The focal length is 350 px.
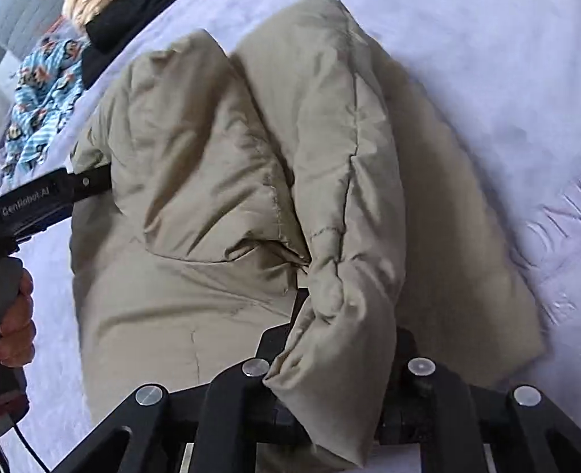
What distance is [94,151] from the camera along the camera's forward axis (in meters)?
0.251

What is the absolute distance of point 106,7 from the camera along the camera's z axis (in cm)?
58.5

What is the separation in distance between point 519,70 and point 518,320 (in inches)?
6.61

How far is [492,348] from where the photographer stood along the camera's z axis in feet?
0.445

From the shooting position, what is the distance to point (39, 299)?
1.663 feet

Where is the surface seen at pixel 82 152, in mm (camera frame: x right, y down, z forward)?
(-178, -66, 256)

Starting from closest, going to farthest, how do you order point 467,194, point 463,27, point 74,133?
point 467,194, point 463,27, point 74,133

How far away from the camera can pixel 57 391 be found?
0.407m

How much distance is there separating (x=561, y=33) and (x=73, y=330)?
62.0 cm

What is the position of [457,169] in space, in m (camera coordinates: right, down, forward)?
(0.086, -0.035, 0.167)

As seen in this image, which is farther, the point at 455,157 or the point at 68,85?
the point at 68,85

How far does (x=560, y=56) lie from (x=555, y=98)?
0.138ft

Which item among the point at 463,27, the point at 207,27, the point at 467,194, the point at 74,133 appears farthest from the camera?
the point at 74,133

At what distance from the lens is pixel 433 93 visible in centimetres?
21.7

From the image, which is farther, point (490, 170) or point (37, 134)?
point (37, 134)

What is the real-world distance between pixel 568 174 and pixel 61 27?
1609mm

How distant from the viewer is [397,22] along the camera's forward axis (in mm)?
250

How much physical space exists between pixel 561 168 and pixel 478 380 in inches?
5.11

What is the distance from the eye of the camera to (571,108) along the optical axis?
161 millimetres

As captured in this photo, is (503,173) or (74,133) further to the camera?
(74,133)

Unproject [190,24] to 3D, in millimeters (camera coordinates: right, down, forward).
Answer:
(-158, -306, 442)

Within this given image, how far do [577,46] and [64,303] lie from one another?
653 mm

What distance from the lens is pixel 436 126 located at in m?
0.180
